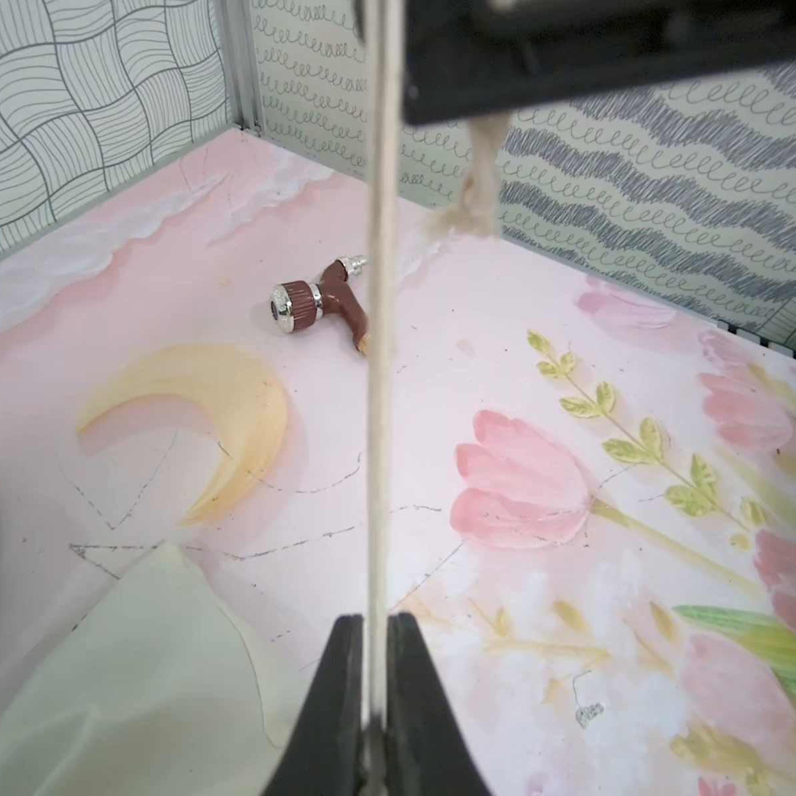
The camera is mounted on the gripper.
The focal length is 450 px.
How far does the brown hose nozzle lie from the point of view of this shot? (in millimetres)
367 mm
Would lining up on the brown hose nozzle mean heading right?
No
